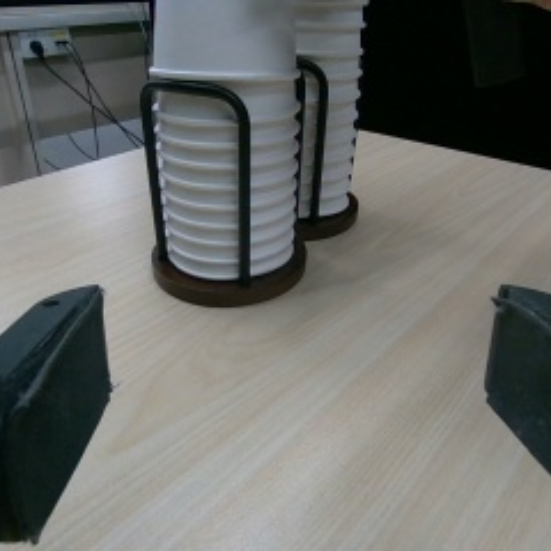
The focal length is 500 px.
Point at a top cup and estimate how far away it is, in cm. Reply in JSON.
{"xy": [221, 40], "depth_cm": 24.1}
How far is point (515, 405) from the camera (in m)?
0.089
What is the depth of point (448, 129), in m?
0.727
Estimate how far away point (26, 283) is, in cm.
32.7
